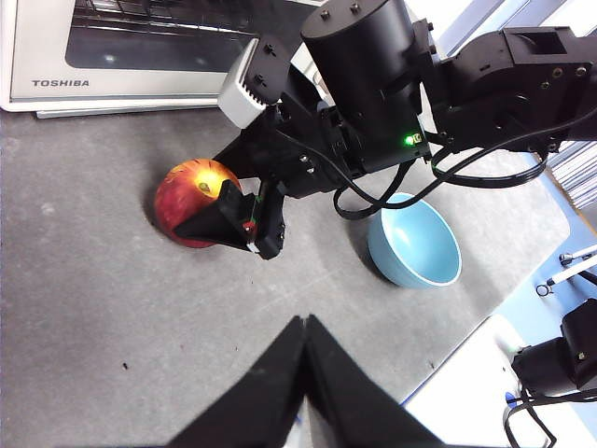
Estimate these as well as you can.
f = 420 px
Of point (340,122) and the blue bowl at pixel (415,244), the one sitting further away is the blue bowl at pixel (415,244).
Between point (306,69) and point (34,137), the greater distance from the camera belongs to point (306,69).
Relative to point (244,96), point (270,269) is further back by 15.9 centimetres.
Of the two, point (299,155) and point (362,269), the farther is point (362,269).
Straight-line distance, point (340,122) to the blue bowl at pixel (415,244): 28.3 centimetres.
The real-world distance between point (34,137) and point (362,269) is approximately 34.7 centimetres.
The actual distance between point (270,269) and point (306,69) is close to 23.5 centimetres.
